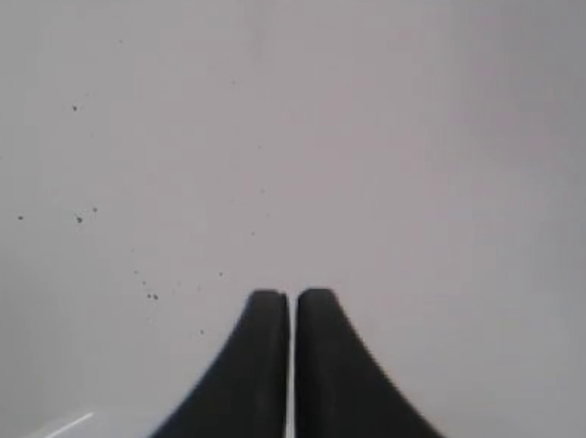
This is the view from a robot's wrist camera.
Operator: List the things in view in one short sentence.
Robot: There are two black gripper fingers and a pale surface with scattered dark specks.
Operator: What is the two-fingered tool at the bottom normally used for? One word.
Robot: Grasping
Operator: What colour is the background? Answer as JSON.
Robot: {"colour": "light grey"}
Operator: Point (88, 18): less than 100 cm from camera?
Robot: yep
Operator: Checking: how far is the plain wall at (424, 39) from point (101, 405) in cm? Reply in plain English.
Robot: Just about 53.2 cm.
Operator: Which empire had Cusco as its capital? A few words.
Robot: The Inca Empire
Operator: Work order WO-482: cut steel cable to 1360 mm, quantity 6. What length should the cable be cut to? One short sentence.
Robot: The cable should be cut to 1360 mm.
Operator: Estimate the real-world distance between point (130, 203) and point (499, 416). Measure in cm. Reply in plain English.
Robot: The distance is about 42.9 cm.
